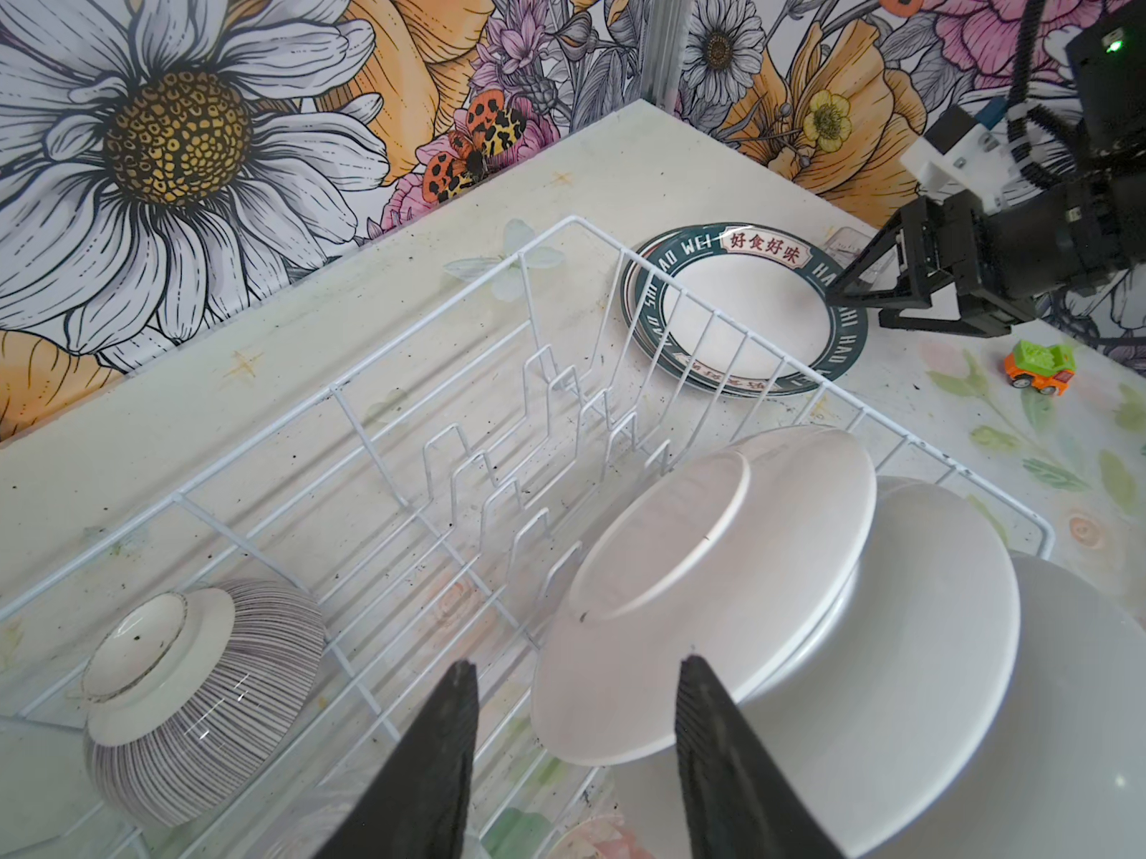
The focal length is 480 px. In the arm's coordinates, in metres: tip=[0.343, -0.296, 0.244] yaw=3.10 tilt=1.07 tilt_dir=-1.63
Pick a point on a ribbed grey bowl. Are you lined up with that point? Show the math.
Ribbed grey bowl: pixel (206, 691)
Spot straight below the gripper: (568, 732)
Error right in the image ≈ -0.168 m
Error up in the image ≈ 0.019 m
Image right, in the arm's axes = (cos(yaw), sin(yaw)) = (cos(3.10), sin(3.10)) = (-0.999, 0.042)
Image up, in the arm's axes = (-sin(yaw), cos(yaw)) = (-0.042, -0.999)
Move = error right × image right + error up × image up = -0.168 × (-0.999, 0.042) + 0.019 × (-0.042, -0.999) = (0.167, -0.026) m
Goal = tip + move = (0.343, -0.296) + (0.167, -0.026) = (0.510, -0.322) m
Distance to move = √(0.167² + (-0.026)²) = 0.169 m
Lined up (within 0.02 m)? 0.169 ≥ 0.02, so no
